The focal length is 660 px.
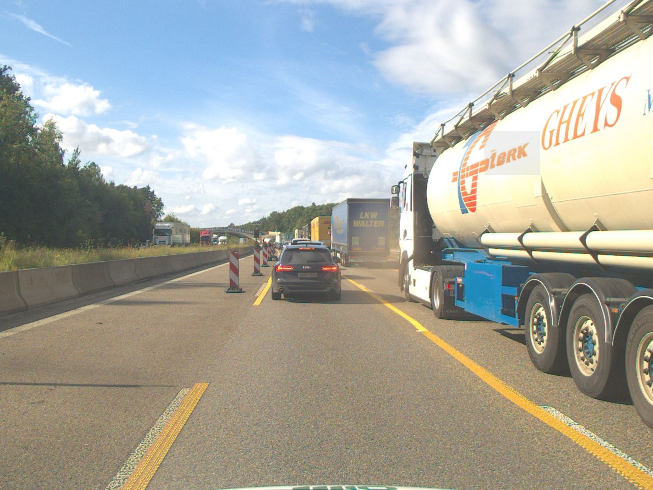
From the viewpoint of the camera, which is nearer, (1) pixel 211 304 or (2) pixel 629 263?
(2) pixel 629 263

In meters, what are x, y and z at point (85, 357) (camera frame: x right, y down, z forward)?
(-3.16, 1.40, 8.56)

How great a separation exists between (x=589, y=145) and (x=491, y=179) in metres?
3.30

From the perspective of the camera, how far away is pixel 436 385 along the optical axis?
23.7 ft

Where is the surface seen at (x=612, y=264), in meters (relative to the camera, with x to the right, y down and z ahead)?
(2.99, 0.20, 6.97)

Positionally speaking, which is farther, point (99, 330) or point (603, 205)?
point (99, 330)

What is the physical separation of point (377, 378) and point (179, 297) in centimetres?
1128

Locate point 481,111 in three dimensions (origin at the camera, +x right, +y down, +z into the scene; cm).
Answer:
(262, -216, 1121)

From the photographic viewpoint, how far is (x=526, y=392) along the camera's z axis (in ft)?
22.9

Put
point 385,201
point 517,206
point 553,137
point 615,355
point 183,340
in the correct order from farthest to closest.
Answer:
point 385,201 > point 183,340 > point 517,206 > point 553,137 > point 615,355

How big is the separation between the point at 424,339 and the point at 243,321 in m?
3.83

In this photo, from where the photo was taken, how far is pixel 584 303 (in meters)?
7.24

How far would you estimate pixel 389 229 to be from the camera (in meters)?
39.3

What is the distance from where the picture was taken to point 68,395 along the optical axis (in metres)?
6.51

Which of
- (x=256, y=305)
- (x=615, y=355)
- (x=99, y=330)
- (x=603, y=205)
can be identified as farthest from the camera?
(x=256, y=305)

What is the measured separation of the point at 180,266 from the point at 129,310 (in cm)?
1947

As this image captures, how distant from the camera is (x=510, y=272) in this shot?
9.30 metres

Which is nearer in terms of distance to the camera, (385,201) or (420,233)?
(420,233)

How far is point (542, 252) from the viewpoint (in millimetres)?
8729

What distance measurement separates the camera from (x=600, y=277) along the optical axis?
26.0 ft

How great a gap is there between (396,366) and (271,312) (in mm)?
6614

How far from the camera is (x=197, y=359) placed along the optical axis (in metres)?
8.61

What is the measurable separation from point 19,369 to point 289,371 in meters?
3.22
